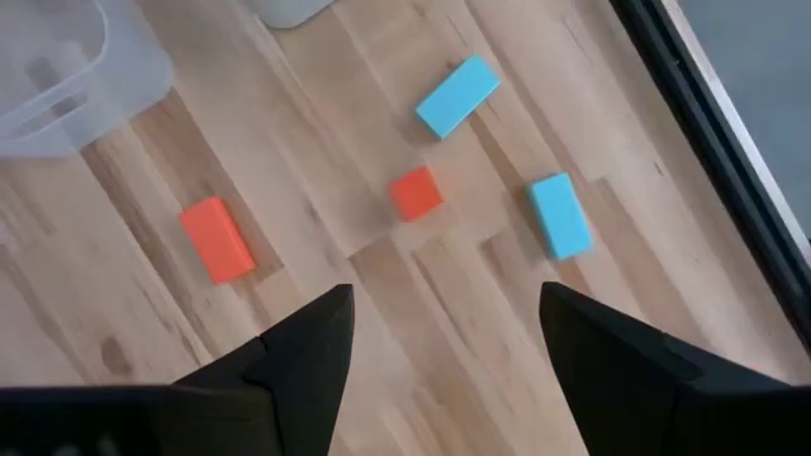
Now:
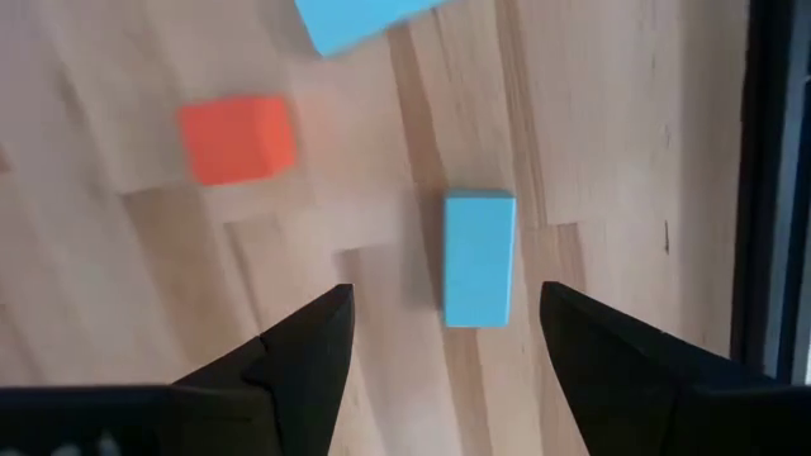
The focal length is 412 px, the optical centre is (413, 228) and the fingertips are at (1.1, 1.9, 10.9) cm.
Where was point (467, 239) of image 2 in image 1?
[550, 202]
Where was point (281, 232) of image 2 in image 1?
[444, 245]
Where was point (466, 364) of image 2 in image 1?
[576, 280]
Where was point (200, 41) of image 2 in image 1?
[373, 157]
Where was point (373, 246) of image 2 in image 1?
[498, 232]
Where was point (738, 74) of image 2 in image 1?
[640, 63]
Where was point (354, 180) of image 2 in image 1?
[475, 199]
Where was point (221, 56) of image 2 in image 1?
[385, 160]
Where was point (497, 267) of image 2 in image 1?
[572, 211]
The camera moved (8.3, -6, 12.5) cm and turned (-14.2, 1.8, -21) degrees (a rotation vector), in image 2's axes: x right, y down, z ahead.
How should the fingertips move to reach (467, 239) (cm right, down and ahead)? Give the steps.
Same point in image 1: (550, 202)
Lens distortion: small
Without the rotation = (550, 202) rotated by (14.2, -1.8, 21) degrees = (559, 150)
Shift in x = 559 - 467 = 92 px
Pixels from centre = 559 - 413 = 146 px
Depth = (focal length · move right - pixels from centre · move ahead) / shift = (412 · 8.3 - 146 · 12.5) / 92 = (3419.6 - 1825) / 92 = 1594.6 / 92 = 17.3 cm
Right of the camera = (x - centre x) · depth / focal length = (467 - 413) · 17.3 / 412 = 2.3 cm
Down from the camera = (y - centre y) · depth / focal length = (239 - 228) · 17.3 / 412 = 0.5 cm
Offset = (right, down, depth) - fingertips = (2.3, 0.5, 17.3) - (1.1, 1.9, 10.9) = (1.2, -1.4, 6.4) cm
Would closing now pinch that exact spot? no
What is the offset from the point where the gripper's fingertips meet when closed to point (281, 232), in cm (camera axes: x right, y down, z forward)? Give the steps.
Same point in image 1: (444, 245)
Lens distortion: small
Without the rotation = (444, 245) rotated by (14.2, -1.8, 21) degrees = (442, 152)
Shift in x = 442 - 281 = 161 px
Pixels from centre = 442 - 413 = 29 px
Depth = (focal length · move right - pixels from centre · move ahead) / shift = (412 · 8.3 - 29 · 12.5) / 161 = (3419.6 - 362.5) / 161 = 3057.1 / 161 = 19.0 cm
Right of the camera = (x - centre x) · depth / focal length = (281 - 413) · 19.0 / 412 = -6.1 cm
Down from the camera = (y - centre y) · depth / focal length = (232 - 228) · 19.0 / 412 = 0.2 cm
Offset = (right, down, depth) - fingertips = (-6.1, 0.2, 19.0) - (1.1, 1.9, 10.9) = (-7.2, -1.7, 8.1) cm
Would closing now pinch that exact spot? no
